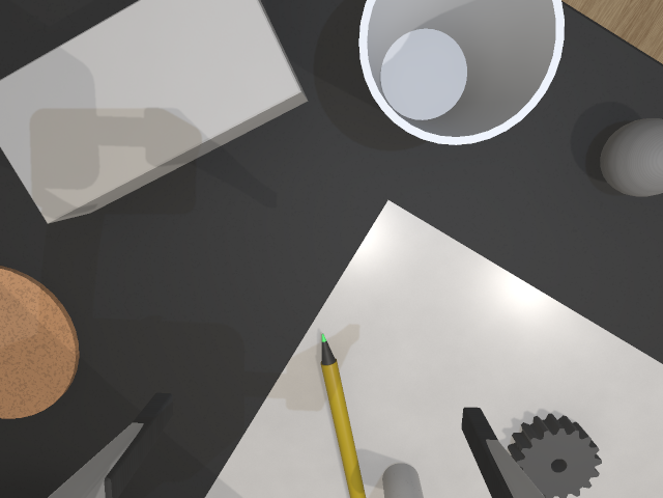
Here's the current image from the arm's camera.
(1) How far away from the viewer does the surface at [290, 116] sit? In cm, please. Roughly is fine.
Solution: About 25cm from the camera.
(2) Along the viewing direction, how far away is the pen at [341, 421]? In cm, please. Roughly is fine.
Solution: It's 28cm away.
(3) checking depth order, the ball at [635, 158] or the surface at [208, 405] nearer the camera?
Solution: The ball at [635, 158] is closest.
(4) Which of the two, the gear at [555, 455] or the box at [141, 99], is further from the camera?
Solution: The gear lies farther out.
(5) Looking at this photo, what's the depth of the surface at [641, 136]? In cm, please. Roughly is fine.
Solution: 22cm.
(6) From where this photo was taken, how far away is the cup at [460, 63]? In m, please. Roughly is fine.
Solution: Looks like 0.24m.
